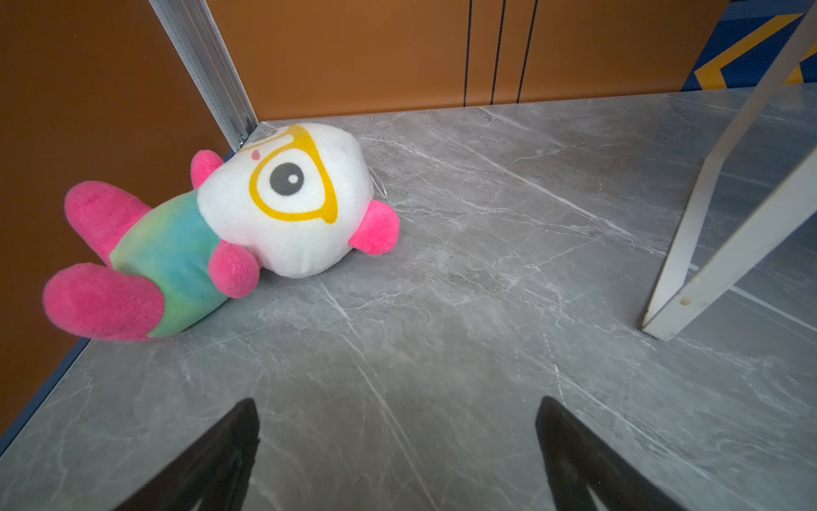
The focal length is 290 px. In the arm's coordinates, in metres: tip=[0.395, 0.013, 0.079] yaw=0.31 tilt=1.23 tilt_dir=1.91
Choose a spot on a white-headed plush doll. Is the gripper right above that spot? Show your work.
White-headed plush doll: at (283, 198)
Where the gripper would land: (411, 455)
Error right in the picture ≈ -0.067 m
Error up in the picture ≈ 0.109 m
Picture right, in the arm's axes = (cos(yaw), sin(yaw)) = (cos(0.31), sin(0.31)) = (0.952, 0.305)
Picture up, in the arm's axes = (-sin(yaw), cos(yaw)) = (-0.305, 0.952)
Move = error right × picture right + error up × picture up = -0.067 × (0.952, 0.305) + 0.109 × (-0.305, 0.952) = (-0.097, 0.083) m
New position = tip + move = (0.395, 0.013) + (-0.097, 0.083) = (0.298, 0.096) m
Distance to move = √((-0.097)² + 0.083²) = 0.128 m
Lined up (within 0.02 m)? 0.128 ≥ 0.02, so no
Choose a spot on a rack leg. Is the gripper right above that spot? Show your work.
Rack leg: at (693, 286)
Where the gripper would land: (411, 455)
Error right in the picture ≈ 0.137 m
Error up in the picture ≈ 0.051 m
Picture right, in the arm's axes = (cos(yaw), sin(yaw)) = (cos(0.31), sin(0.31)) = (0.952, 0.305)
Picture up, in the arm's axes = (-sin(yaw), cos(yaw)) = (-0.305, 0.952)
Move = error right × picture right + error up × picture up = 0.137 × (0.952, 0.305) + 0.051 × (-0.305, 0.952) = (0.115, 0.090) m
New position = tip + move = (0.395, 0.013) + (0.115, 0.090) = (0.510, 0.103) m
Distance to move = √(0.115² + 0.090²) = 0.146 m
Lined up (within 0.02 m)? 0.146 ≥ 0.02, so no
